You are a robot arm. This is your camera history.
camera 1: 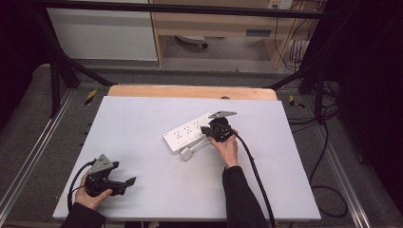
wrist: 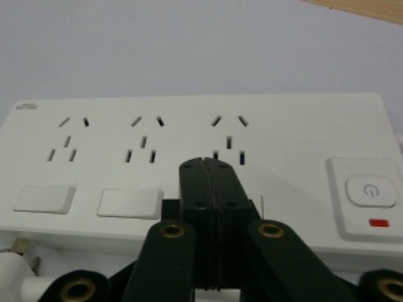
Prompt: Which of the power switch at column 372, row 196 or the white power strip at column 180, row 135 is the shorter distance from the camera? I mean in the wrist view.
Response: Looks like the power switch.

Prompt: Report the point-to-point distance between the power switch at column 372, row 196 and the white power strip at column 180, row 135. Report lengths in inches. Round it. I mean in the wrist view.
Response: About 4 inches.

